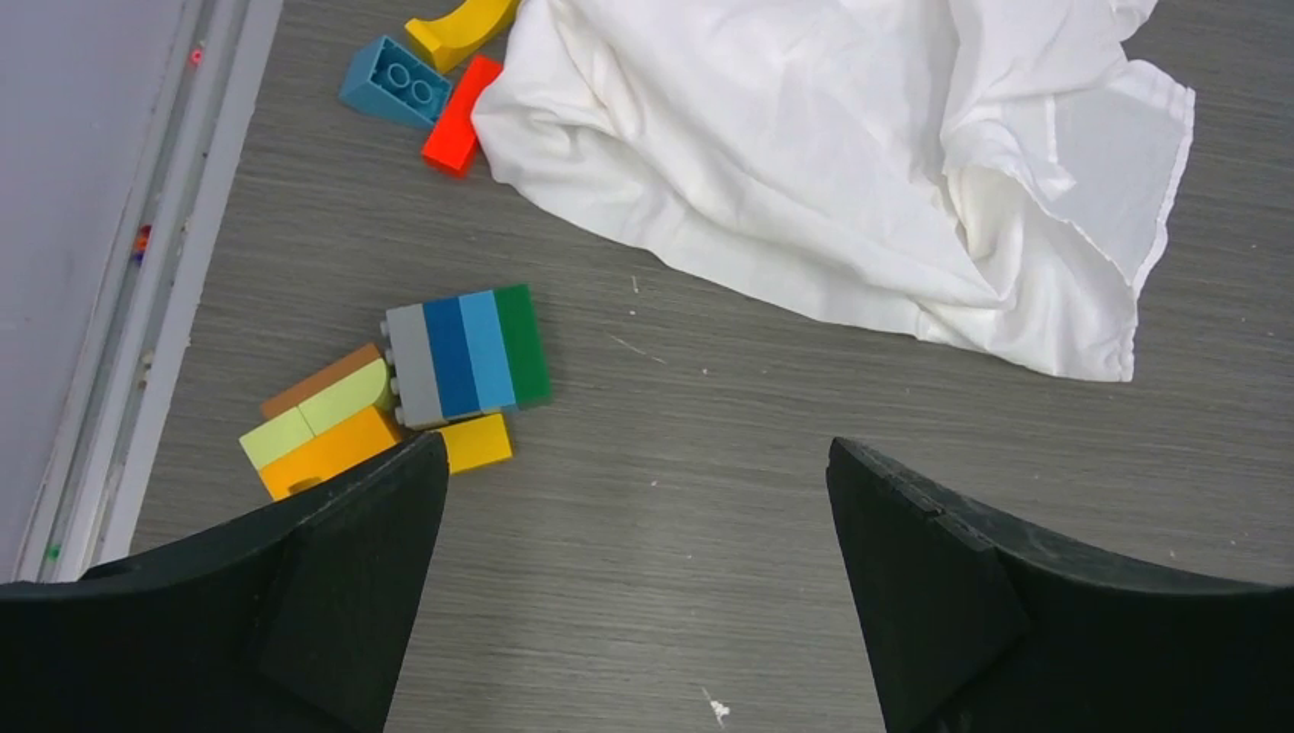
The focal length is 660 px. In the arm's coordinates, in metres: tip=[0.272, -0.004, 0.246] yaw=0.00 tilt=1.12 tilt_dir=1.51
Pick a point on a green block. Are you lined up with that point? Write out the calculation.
Green block: at (527, 365)
Going straight down, the gripper lands at: (590, 501)
Offset right in the picture ≈ -0.036 m
Offset up in the picture ≈ 0.070 m
Picture right, in the arm's axes = (cos(yaw), sin(yaw)) = (cos(0.00), sin(0.00)) = (1.000, 0.000)
Picture up, in the arm's axes = (-sin(yaw), cos(yaw)) = (0.000, 1.000)
Move = offset right × picture right + offset up × picture up = -0.036 × (1.000, 0.000) + 0.070 × (0.000, 1.000) = (-0.036, 0.070) m
Target = tip + move = (0.272, -0.004) + (-0.036, 0.070) = (0.236, 0.066) m
Length of the move = √((-0.036)² + 0.070²) = 0.079 m
Lined up (within 0.02 m)? 0.079 ≥ 0.02, so no
